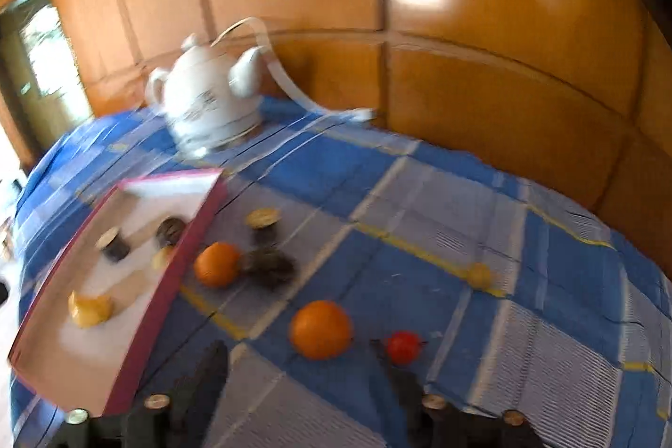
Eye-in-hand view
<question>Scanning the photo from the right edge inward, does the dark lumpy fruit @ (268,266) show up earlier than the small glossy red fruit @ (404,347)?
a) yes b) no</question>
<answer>b) no</answer>
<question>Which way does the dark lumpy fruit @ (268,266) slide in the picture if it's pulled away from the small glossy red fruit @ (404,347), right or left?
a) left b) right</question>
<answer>a) left</answer>
